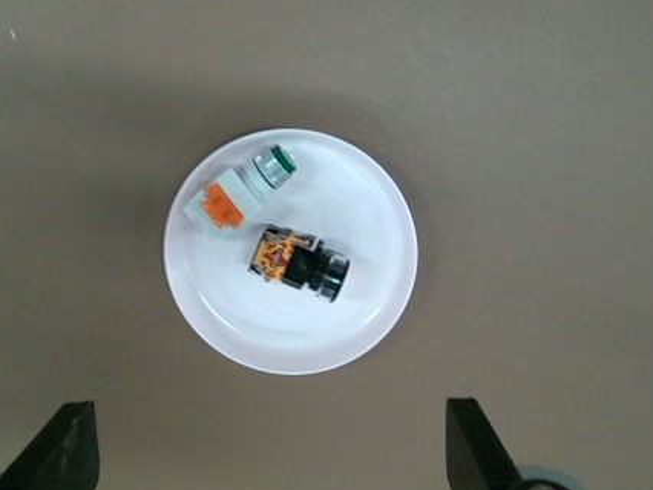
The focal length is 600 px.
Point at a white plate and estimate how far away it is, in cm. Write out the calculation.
Location: (278, 329)
Edges: (201, 162), (379, 340)
Size in the image = sqrt((379 - 201)^2 + (340 - 162)^2) = 252 px
True size: about 18.5 cm
Depth = focal length * true size / size in the image = 600 * 18.5 / 252 = 44.0 cm
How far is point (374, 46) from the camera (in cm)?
42.3
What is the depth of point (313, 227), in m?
0.440
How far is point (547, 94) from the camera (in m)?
0.422
